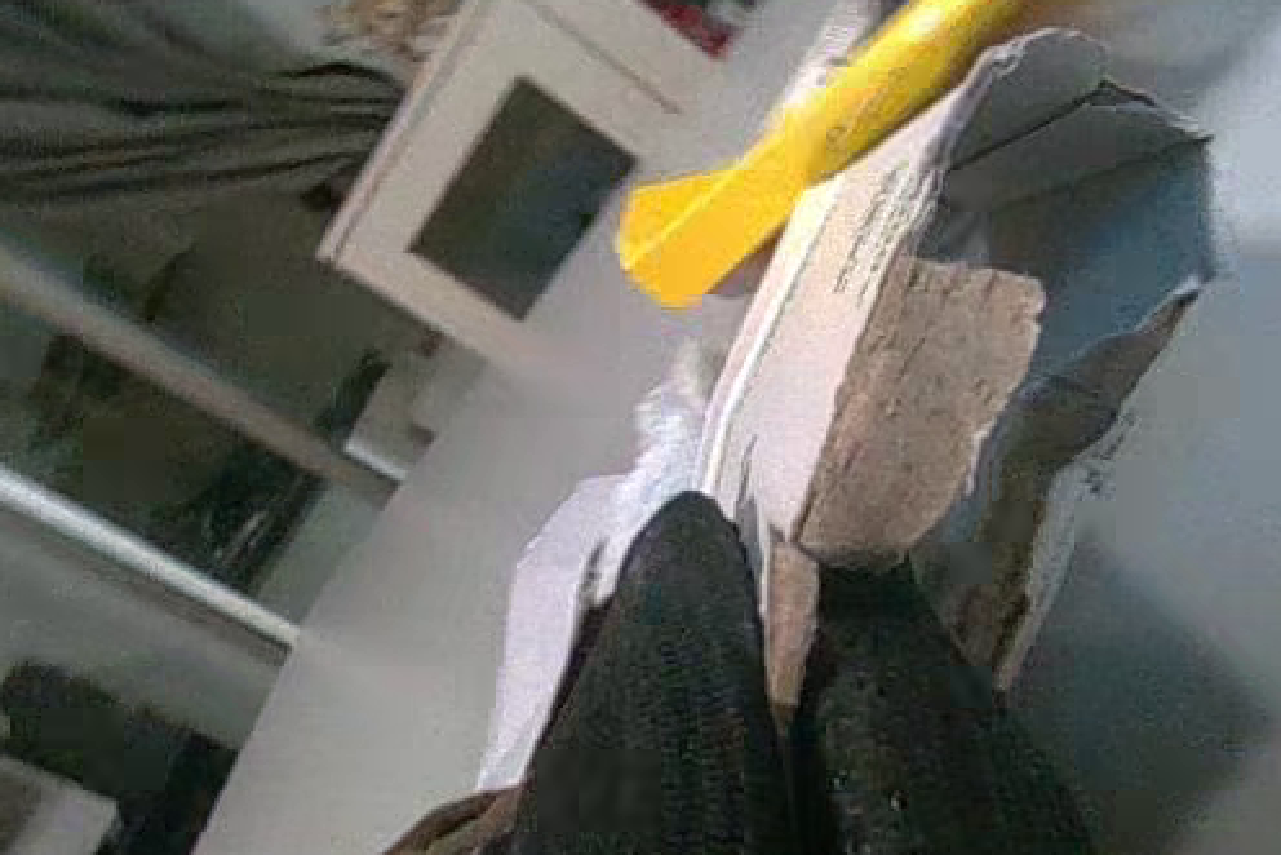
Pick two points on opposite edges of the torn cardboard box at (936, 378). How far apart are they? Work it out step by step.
Real size ≈ 5.1 cm
Edge pixels: (783, 677), (1105, 52)
Size in the image = sqrt((1105 - 783)^2 + (677 - 52)^2) = 703 px
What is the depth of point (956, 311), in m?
0.07
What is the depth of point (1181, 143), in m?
0.08
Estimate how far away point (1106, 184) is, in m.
0.09
